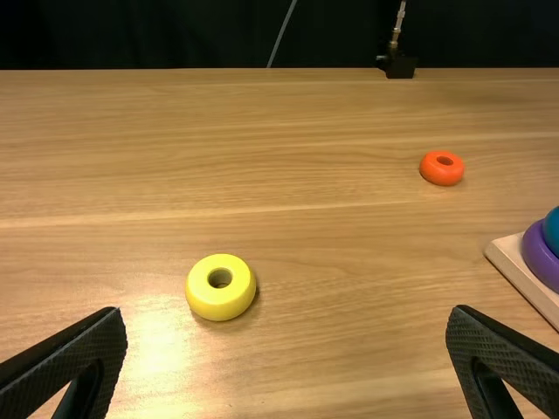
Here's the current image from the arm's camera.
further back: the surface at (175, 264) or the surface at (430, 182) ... The surface at (430, 182)
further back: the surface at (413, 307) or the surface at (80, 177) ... The surface at (80, 177)
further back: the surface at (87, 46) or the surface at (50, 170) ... The surface at (87, 46)
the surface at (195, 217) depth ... 302 millimeters
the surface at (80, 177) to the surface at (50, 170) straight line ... 37 millimeters
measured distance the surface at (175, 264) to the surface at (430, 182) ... 262 millimeters
